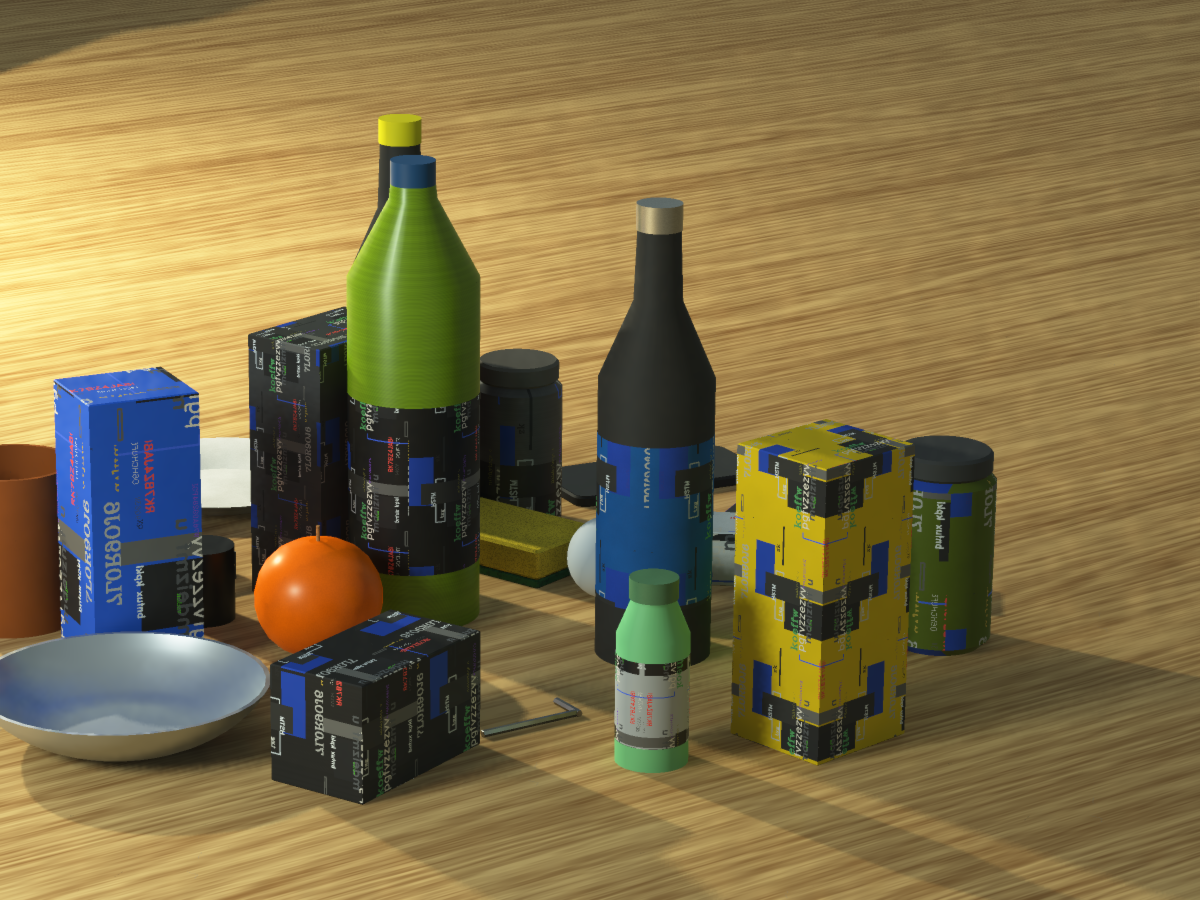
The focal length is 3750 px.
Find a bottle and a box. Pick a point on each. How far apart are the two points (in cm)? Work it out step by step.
Bottle: pixel (652, 676), depth ≈ 223.8 cm
Box: pixel (375, 706), depth ≈ 219.6 cm
Gap in the image plane ≈ 16.3 cm
Depth gap = 223.8 − 219.6 = 4.2 cm
Total distance = √(gap in the image plane² + depth gap²) = √(16.3² + 4.2²) = 16.8 cm
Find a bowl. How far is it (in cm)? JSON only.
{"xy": [127, 693], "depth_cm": 235.6}
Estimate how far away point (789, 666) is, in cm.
227.0
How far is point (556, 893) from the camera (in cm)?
208.3
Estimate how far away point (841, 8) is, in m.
4.74
